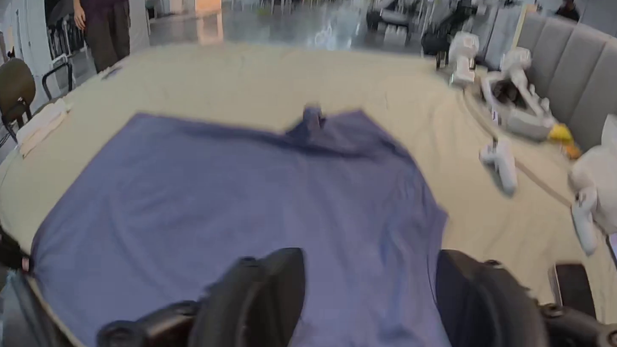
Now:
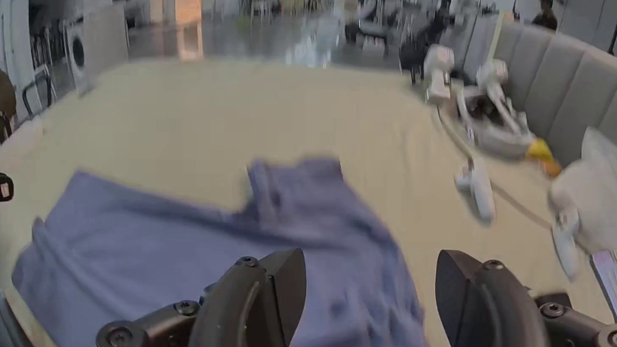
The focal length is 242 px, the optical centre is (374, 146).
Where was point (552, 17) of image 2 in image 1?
[575, 9]
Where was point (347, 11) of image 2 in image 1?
[367, 0]
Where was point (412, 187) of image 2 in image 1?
[439, 160]
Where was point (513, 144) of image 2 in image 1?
[536, 125]
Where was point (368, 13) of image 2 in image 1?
[389, 3]
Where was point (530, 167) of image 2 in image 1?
[551, 148]
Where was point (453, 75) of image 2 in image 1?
[477, 62]
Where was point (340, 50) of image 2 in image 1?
[361, 38]
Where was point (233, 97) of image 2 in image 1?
[262, 75]
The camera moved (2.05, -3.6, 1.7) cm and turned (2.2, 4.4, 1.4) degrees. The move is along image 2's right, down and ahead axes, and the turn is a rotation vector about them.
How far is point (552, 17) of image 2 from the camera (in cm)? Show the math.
Match in image 1: (575, 9)
Lens distortion: too large to triangulate
Depth ≈ 278.9 cm
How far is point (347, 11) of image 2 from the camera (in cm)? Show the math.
Match in image 1: (367, 0)
Lens distortion: too large to triangulate
Depth ≈ 585.6 cm
